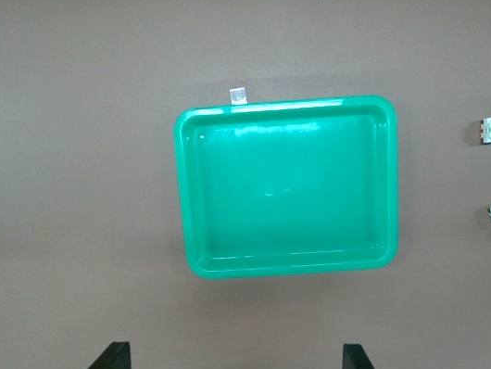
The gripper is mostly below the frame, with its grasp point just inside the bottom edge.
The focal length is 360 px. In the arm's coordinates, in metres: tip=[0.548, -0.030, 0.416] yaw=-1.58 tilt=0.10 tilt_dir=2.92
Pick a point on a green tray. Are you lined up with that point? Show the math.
Green tray: at (285, 268)
Where the gripper would land: (259, 205)
Offset right in the image ≈ 0.040 m
Offset up in the image ≈ -0.096 m
Image right, in the arm's axes = (cos(yaw), sin(yaw)) = (cos(-1.58), sin(-1.58)) = (-0.009, -1.000)
Image up, in the arm's axes = (-sin(yaw), cos(yaw)) = (1.000, -0.009)
Move = offset right × image right + offset up × image up = 0.040 × (-0.009, -1.000) + (-0.096) × (1.000, -0.009) = (-0.096, -0.039) m
New position = tip + move = (0.548, -0.030) + (-0.096, -0.039) = (0.452, -0.069) m
Distance to move = √((-0.096)² + (-0.039)²) = 0.104 m
Lined up (within 0.02 m)? 0.104 ≥ 0.02, so no
